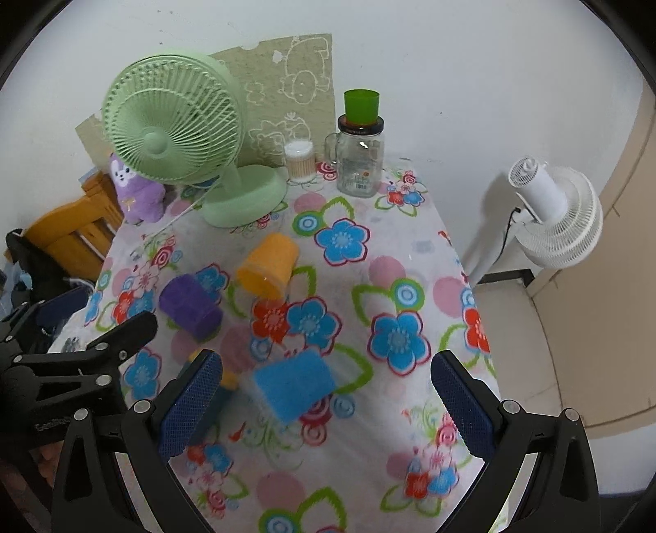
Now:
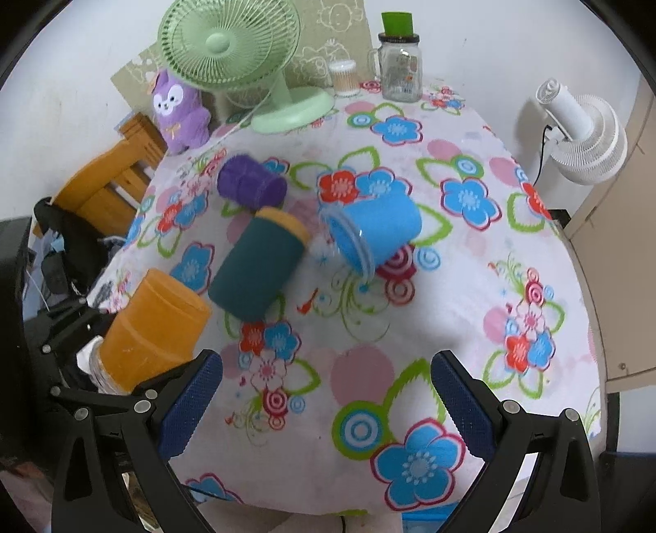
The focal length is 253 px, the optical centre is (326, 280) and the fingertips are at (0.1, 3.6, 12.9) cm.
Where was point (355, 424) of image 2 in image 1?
[275, 523]
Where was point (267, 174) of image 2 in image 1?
[205, 302]
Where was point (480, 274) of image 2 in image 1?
[393, 421]
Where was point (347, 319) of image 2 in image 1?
[268, 451]
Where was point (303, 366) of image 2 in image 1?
[235, 480]
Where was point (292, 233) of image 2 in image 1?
[219, 385]
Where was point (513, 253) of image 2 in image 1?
[432, 399]
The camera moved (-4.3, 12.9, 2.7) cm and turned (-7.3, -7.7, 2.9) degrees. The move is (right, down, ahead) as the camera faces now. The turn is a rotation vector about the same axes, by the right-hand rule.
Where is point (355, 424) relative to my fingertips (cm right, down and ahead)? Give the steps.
Same point in image 1: (275, 523)
Lens distortion: too large to triangulate
Depth by eye ≈ 19.7 cm
Right of the camera ≈ 2.6 cm
Down from the camera ≈ 12.8 cm
Offset = (right, down, depth) − fingertips = (2.6, 12.8, 19.7) − (0.1, 3.6, 12.9) = (2.5, 9.2, 6.8) cm
Between the fingers? no
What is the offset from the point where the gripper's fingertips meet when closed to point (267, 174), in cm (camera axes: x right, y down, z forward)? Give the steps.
Same point in image 1: (205, 302)
Lens distortion: too large to triangulate
Depth by eye ≈ 27.7 cm
Right of the camera ≈ -7.1 cm
Down from the camera ≈ -12.7 cm
Offset = (right, down, depth) − fingertips = (-7.1, -12.7, 27.7) − (0.1, 3.6, 12.9) = (-7.2, -16.3, 14.8) cm
Between the fingers? no
